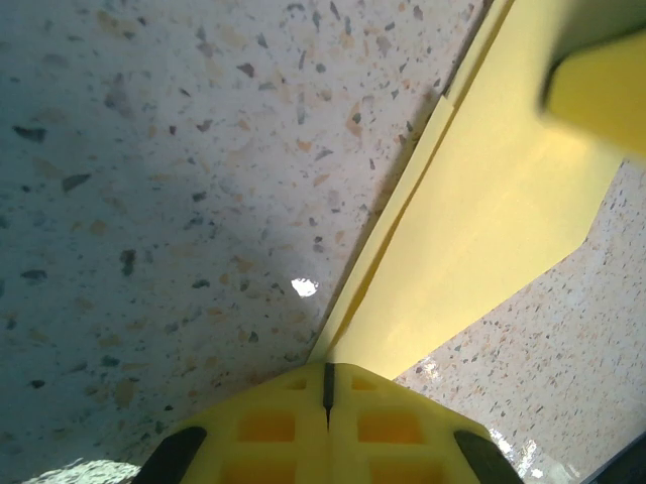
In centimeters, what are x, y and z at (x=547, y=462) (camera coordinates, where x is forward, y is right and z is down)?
(20.9, 12.1, 11.9)

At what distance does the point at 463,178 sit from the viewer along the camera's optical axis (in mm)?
97

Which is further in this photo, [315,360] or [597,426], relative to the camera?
[597,426]

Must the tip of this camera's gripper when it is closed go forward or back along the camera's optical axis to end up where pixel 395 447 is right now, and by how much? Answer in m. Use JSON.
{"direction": "back", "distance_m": 0.034}

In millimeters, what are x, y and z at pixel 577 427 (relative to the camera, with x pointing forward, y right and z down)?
(219, 143, 105)

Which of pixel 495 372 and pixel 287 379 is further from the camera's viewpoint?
pixel 495 372

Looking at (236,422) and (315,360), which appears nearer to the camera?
(236,422)

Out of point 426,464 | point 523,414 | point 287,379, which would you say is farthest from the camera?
point 523,414

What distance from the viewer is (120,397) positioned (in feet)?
0.225

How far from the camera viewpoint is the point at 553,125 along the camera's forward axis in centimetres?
10.9

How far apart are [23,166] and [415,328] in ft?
0.301

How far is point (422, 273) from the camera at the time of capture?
0.101 metres

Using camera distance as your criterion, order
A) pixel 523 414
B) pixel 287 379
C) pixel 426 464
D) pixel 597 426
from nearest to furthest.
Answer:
pixel 426 464
pixel 287 379
pixel 523 414
pixel 597 426

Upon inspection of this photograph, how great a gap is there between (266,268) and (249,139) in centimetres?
2.5

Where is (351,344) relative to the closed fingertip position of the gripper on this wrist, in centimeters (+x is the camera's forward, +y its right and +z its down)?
(0.2, 0.6, -0.9)

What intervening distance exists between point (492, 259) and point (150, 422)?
0.097m

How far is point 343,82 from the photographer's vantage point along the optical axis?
0.071 meters

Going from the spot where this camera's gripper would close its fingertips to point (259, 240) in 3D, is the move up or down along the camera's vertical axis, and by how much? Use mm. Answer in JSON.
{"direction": "up", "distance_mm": 34}

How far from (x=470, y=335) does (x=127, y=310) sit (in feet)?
0.331

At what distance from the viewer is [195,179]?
0.063 meters

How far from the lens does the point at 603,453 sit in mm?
268

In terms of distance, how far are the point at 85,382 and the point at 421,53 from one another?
0.282ft

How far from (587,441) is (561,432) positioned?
52 mm

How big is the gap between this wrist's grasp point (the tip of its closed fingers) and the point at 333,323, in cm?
1.6

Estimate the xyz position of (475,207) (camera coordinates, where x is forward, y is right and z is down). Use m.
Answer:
(0.104, 0.040, -0.009)

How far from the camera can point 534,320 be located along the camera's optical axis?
0.476 feet

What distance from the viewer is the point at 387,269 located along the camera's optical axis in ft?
0.306
